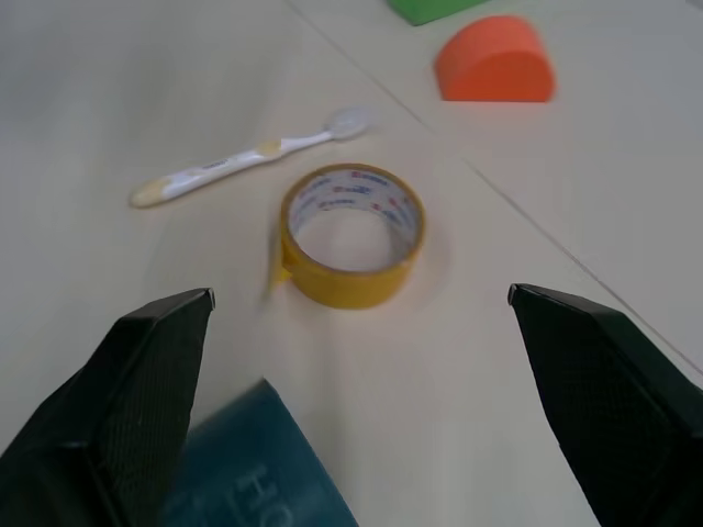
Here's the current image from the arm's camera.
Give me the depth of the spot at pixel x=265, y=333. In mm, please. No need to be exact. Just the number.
244
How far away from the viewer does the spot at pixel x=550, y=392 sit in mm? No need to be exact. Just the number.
86
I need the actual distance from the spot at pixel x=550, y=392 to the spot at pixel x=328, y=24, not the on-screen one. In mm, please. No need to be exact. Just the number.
426
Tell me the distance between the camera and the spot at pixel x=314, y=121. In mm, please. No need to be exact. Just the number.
342
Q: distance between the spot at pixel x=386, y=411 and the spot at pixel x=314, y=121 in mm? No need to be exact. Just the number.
227
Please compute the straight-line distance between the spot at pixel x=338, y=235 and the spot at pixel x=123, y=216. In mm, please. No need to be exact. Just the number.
141
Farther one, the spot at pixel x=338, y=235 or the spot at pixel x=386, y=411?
spot at pixel x=338, y=235
